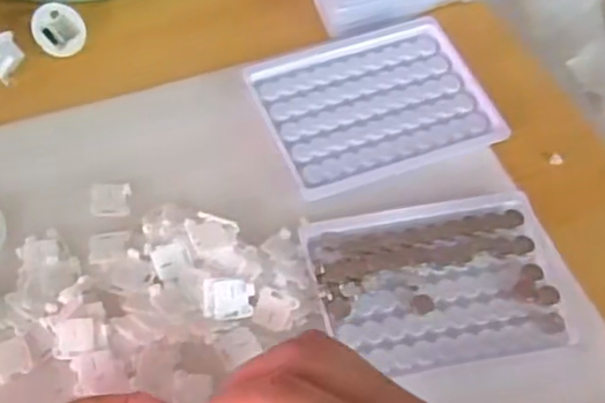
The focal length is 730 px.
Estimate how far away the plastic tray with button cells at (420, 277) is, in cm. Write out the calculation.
Edge pixels: (321, 308), (553, 266)
Real size: about 12.3 cm
Size in pixels = sqrt((553 - 321)^2 + (308 - 266)^2) = 236 px
Depth = focal length * real size / size in pixels = 730 * 12.3 / 236 = 38.0 cm
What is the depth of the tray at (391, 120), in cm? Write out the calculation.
Edge pixels: (276, 144), (478, 81)
Real size: about 12.4 cm
Size in pixels = sqrt((478 - 276)^2 + (144 - 81)^2) = 212 px
Depth = focal length * real size / size in pixels = 730 * 12.4 / 212 = 42.7 cm
